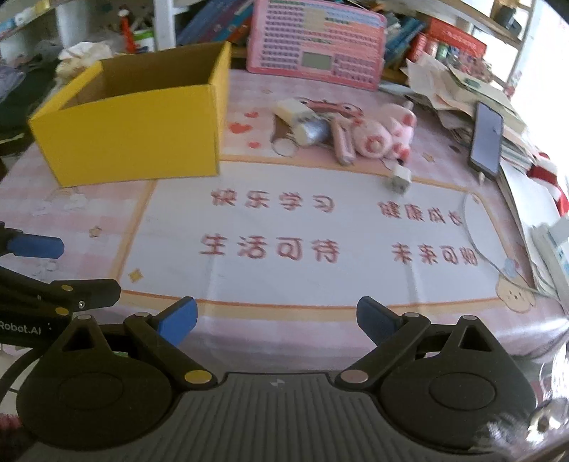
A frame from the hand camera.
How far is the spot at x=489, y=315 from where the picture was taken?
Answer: 226 millimeters.
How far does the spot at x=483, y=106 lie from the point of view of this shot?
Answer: 370 millimeters.
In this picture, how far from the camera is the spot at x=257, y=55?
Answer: 513 millimeters.
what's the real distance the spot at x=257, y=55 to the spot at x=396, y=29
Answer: 384 millimeters.
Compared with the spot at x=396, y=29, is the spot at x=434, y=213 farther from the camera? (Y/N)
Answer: N.
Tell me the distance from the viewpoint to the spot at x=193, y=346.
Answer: 197 millimeters.
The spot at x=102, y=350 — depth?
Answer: 57 millimeters.
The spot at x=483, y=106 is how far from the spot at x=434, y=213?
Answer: 325 millimeters.
